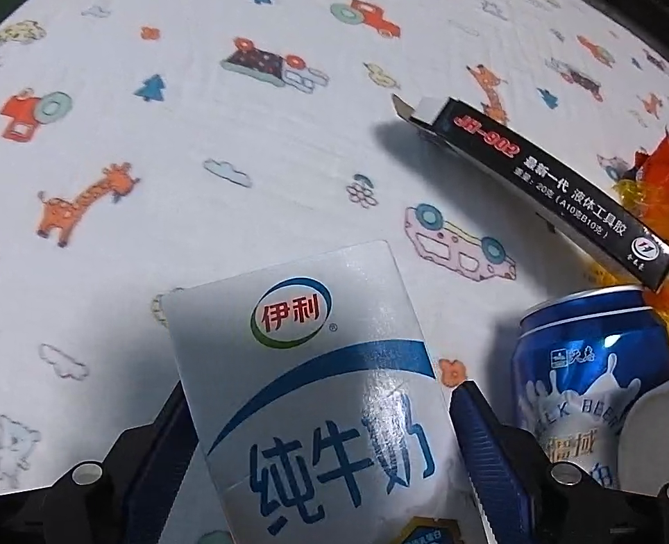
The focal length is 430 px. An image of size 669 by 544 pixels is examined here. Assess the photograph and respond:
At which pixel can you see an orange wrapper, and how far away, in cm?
(664, 190), 18.2 cm

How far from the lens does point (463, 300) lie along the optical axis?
0.172 meters

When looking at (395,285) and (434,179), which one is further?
(434,179)

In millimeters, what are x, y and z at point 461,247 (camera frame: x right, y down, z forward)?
(55, -11, 182)

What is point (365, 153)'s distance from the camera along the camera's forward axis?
19.0cm

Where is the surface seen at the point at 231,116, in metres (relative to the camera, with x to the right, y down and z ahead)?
(-0.047, -0.072, 0.184)

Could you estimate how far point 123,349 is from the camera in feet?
0.454

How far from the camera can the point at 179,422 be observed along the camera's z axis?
9.3 cm

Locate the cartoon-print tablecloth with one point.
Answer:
[184, 71]

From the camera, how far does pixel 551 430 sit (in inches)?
4.56

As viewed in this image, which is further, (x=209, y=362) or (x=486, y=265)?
(x=486, y=265)

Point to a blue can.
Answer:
(588, 363)

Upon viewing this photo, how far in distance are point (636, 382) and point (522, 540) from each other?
0.078 m

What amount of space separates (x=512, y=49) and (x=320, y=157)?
0.610 ft

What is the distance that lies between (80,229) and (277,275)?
0.336 ft

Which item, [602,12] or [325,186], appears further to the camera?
[602,12]

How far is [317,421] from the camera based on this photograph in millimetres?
96

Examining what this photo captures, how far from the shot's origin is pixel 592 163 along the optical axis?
227mm

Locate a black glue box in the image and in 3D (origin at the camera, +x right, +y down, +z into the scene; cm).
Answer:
(545, 182), at (7.8, -3.3, 14.2)

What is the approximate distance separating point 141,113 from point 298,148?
0.253ft

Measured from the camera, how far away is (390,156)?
0.631 feet
